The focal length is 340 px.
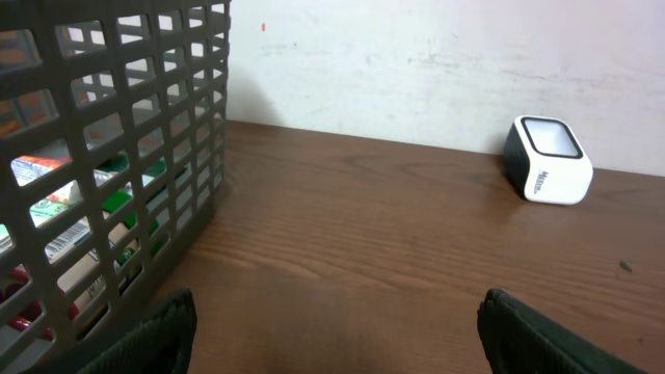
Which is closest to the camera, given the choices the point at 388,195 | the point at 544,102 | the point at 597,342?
the point at 597,342

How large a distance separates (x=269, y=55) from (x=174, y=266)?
39.5cm

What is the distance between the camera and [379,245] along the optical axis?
369mm

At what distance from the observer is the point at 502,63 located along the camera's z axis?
1.747 ft

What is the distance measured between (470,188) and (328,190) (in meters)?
0.21

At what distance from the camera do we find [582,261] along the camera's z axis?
14.78 inches

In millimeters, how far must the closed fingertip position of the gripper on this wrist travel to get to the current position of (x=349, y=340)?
196

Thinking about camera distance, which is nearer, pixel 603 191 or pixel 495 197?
pixel 495 197

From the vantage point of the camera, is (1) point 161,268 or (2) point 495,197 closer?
(1) point 161,268

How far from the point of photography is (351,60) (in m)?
0.56

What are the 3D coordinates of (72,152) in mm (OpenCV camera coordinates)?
(-128, -17, 162)

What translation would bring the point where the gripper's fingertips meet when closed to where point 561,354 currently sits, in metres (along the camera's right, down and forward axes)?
(0.041, -0.004, -0.036)

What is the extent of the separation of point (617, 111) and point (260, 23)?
603 mm

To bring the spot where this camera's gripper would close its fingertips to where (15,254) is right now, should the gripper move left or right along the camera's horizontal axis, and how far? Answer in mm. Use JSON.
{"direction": "left", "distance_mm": 134}

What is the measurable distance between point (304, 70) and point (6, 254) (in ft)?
1.65

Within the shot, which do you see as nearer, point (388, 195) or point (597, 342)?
point (597, 342)

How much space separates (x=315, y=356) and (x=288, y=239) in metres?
0.14

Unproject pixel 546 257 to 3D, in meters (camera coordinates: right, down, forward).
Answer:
(0.236, 0.078, 0.375)

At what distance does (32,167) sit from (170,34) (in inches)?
7.02

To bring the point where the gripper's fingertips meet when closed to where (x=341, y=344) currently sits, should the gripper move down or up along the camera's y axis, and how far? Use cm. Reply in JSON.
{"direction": "down", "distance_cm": 9.0}

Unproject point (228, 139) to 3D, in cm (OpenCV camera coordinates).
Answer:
(-17.9, -8.0, 56.4)

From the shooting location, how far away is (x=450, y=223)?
1.356 ft

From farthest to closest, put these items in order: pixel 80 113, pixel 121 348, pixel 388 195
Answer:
pixel 388 195
pixel 80 113
pixel 121 348

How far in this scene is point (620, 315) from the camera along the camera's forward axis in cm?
31.3

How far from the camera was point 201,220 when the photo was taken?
362 millimetres

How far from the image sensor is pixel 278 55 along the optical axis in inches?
22.45

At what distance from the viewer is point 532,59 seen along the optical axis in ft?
1.72
